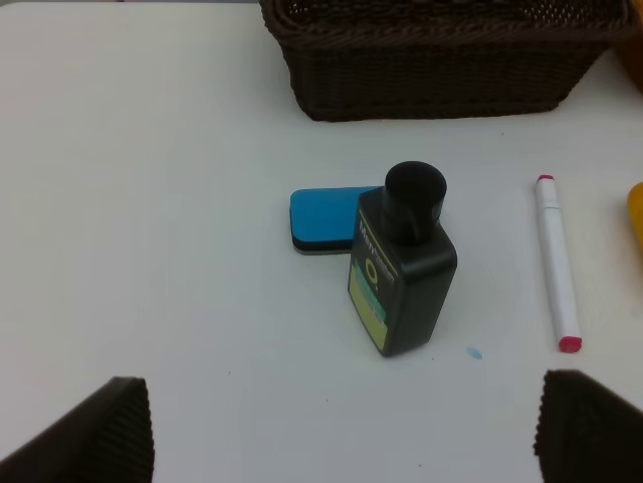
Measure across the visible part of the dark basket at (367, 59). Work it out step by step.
Actual span: about 24.6 cm
Edges: (286, 60), (594, 60)
Span in pixels = 594 - 286 = 308 px
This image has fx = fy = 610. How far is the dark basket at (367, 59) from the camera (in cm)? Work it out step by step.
Distance = focal length * actual span / span in pixels = 610 * 24.6 / 308 = 48.7 cm
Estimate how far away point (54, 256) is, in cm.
43.2
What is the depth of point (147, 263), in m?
0.433
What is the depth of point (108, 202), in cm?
46.1
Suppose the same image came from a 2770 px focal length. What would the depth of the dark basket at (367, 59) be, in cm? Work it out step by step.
Distance = focal length * actual span / span in pixels = 2770 * 24.6 / 308 = 221.2 cm
